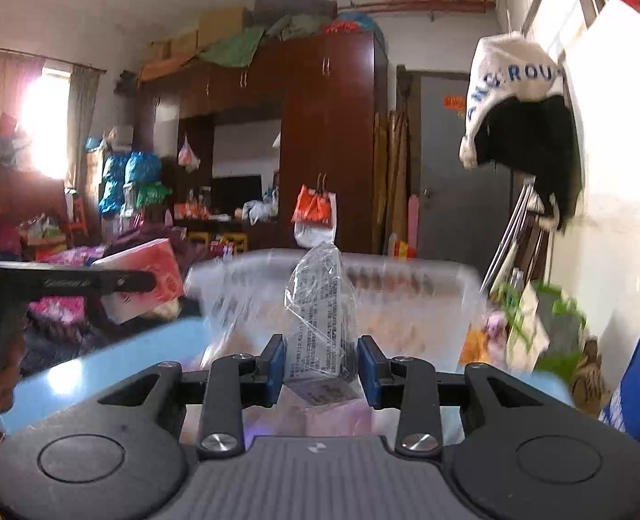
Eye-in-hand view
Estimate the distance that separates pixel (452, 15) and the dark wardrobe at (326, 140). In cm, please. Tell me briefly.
Looks like 181 cm.
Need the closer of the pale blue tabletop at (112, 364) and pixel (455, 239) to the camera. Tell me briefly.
The closer one is the pale blue tabletop at (112, 364).
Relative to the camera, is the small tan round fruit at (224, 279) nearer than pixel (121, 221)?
I don't see any small tan round fruit in this image.
